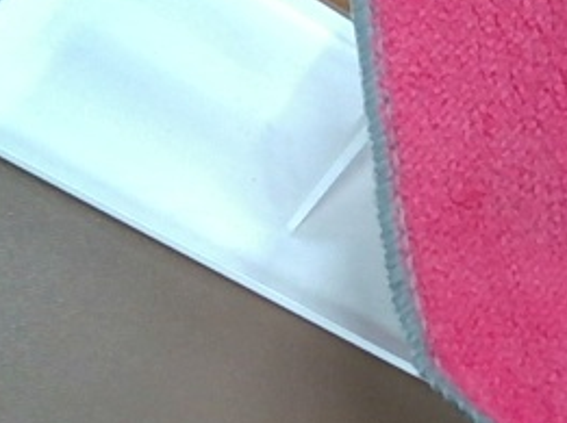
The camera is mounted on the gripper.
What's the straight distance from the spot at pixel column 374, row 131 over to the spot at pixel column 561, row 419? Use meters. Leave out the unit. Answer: 0.055
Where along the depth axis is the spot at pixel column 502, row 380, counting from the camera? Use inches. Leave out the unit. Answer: 4.9
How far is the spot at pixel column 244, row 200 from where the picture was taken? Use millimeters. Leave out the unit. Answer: 292
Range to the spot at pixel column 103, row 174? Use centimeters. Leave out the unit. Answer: 28.4
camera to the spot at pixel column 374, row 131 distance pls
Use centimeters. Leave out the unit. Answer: 14.0
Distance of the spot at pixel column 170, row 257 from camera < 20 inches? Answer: Yes
